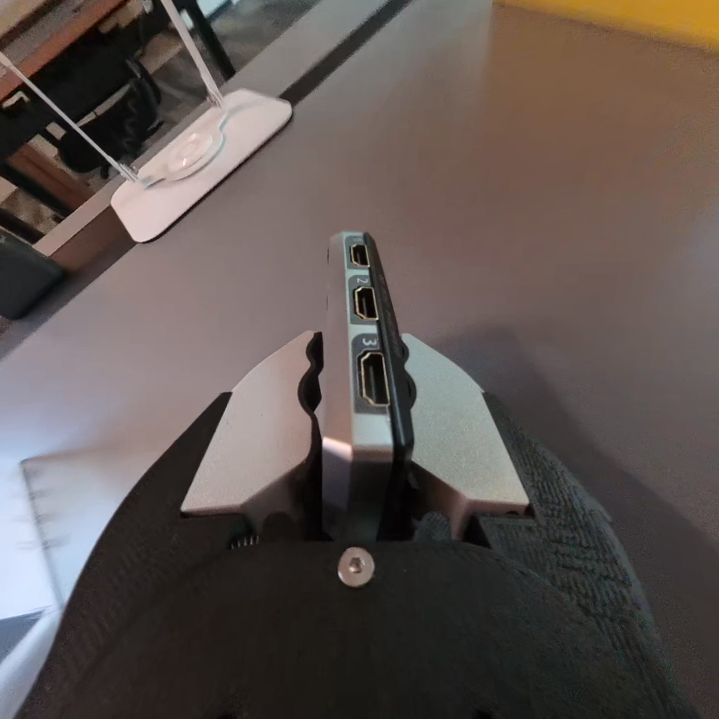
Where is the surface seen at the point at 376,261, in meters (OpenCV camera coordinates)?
(0.006, -0.036, 0.110)

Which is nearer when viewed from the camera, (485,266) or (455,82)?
(485,266)

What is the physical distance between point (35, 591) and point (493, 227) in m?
0.347

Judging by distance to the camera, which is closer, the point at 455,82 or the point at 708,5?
the point at 708,5

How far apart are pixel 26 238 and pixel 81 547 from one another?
193.8 cm

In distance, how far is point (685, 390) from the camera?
0.414 ft

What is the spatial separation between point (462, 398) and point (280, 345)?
143 millimetres

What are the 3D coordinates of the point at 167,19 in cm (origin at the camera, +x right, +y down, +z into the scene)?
(-68.9, -121.8, 108.0)

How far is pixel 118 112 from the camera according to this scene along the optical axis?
3.824ft

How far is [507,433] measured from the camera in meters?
0.079

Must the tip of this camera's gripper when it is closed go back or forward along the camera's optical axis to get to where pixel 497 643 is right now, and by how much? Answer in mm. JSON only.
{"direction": "back", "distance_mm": 102}

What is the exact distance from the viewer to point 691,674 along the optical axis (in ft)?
0.313

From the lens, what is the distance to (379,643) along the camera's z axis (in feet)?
0.136

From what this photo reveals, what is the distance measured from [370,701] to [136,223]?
1.417 feet

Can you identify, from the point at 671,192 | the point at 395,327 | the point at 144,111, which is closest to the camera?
the point at 395,327

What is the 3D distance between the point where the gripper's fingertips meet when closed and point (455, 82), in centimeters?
27.6

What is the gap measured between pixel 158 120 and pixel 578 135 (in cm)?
347.6

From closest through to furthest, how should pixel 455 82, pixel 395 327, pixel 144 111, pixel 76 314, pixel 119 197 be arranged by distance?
pixel 395 327 → pixel 455 82 → pixel 76 314 → pixel 119 197 → pixel 144 111

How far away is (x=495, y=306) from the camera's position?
168 mm

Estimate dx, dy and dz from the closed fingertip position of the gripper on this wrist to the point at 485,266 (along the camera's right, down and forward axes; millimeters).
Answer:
(76, -46, 36)

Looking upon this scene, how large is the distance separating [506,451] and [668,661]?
10.2cm

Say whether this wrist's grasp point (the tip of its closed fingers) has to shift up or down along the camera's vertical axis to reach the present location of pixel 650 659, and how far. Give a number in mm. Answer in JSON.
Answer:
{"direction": "down", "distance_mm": 52}

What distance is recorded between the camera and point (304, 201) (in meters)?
0.262

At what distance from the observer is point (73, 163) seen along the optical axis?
138.0 centimetres

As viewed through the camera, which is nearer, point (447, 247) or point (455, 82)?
point (447, 247)

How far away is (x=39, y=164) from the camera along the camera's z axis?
1758mm

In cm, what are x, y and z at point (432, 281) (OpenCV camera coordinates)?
(4.5, -4.8, 18.7)
